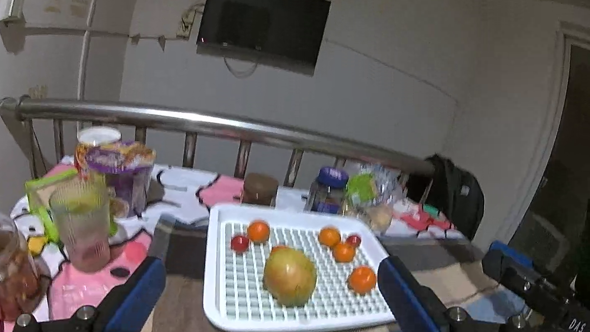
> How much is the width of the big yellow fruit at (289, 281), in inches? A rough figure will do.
3
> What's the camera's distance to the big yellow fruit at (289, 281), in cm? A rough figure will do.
29
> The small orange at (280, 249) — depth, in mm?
324
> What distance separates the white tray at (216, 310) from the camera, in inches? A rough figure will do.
10
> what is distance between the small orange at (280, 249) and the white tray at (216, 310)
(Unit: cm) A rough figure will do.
11
